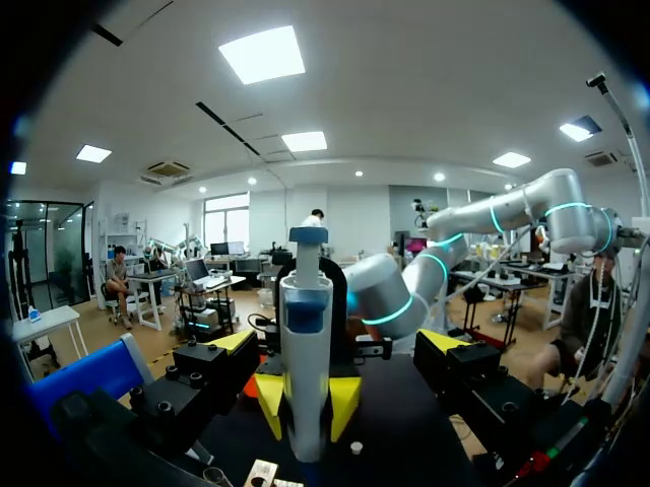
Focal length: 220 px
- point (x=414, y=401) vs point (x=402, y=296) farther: point (x=414, y=401)
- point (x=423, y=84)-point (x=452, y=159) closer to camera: point (x=423, y=84)
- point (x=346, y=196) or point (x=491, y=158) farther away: point (x=346, y=196)
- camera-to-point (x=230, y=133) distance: 2.32m
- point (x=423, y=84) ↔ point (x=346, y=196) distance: 3.83m
